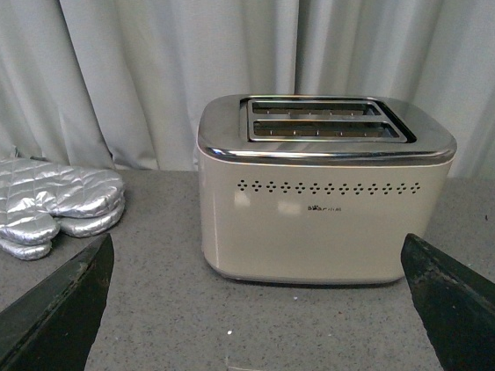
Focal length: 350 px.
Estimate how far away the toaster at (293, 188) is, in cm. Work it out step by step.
Physical size: about 23.1 cm
Endpoints: (200, 187), (439, 191)
Apparent size = sqrt((439 - 200)^2 + (191 - 187)^2) = 239 px
Distance from the camera = focal length * physical size / apparent size = 350 * 23.1 / 239 = 33.8 cm
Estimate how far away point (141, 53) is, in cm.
55.1
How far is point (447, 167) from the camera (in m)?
0.318
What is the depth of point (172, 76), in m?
0.567
